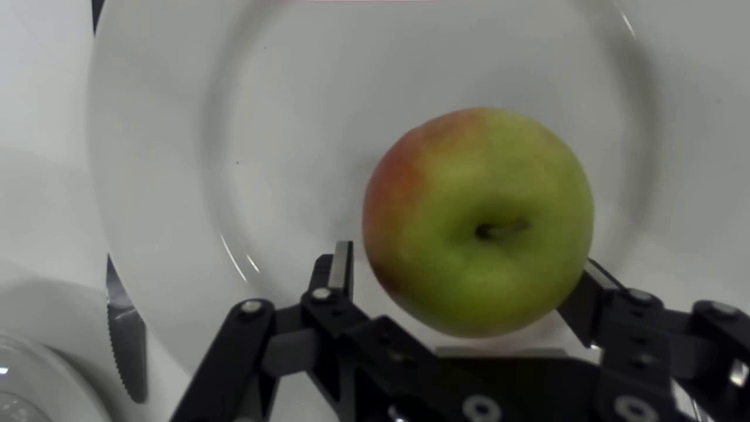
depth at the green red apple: 11.9 cm
